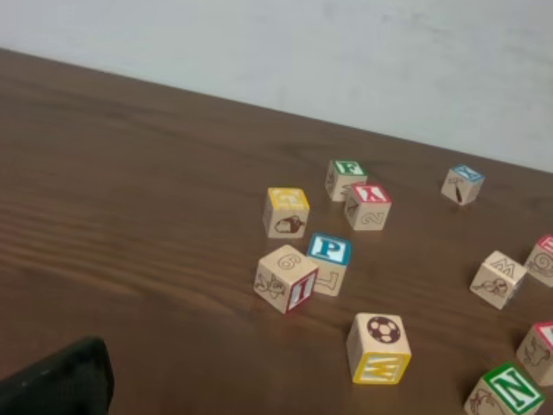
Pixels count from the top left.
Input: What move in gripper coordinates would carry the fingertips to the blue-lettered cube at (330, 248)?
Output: left by 0.3 in, down by 4.4 in, forward by 8.7 in
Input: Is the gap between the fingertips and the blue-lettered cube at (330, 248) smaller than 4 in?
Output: no
